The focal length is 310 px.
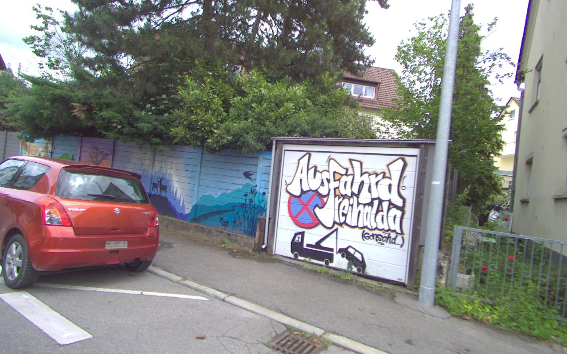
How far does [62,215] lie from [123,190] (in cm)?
97

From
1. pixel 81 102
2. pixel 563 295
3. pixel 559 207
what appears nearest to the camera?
pixel 563 295

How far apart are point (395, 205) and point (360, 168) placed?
0.90 m

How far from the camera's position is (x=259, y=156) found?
6.67m

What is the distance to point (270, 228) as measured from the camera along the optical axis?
252 inches

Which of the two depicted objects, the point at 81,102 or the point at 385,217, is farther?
the point at 81,102

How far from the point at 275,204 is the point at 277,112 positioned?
200 centimetres

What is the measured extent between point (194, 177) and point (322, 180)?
339 cm

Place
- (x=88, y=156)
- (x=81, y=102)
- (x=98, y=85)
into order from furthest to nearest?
1. (x=88, y=156)
2. (x=98, y=85)
3. (x=81, y=102)

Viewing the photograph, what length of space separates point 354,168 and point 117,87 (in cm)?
665

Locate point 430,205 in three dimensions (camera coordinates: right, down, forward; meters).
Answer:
(2.43, 0.44, 5.01)

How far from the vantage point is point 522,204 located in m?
9.89

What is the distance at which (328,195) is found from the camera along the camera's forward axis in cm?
594

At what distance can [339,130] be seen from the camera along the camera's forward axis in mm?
7360

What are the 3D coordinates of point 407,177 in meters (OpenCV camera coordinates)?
(2.15, 0.01, 5.30)

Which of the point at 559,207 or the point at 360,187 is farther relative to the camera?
the point at 559,207

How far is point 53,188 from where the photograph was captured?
368 cm

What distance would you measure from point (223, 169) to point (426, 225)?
4447 millimetres

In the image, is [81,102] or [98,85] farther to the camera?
[98,85]

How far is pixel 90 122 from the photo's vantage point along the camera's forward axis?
7730mm

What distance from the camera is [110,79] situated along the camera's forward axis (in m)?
8.56

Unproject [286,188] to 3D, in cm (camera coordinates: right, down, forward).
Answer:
(8, 22, 639)

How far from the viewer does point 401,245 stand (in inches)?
205
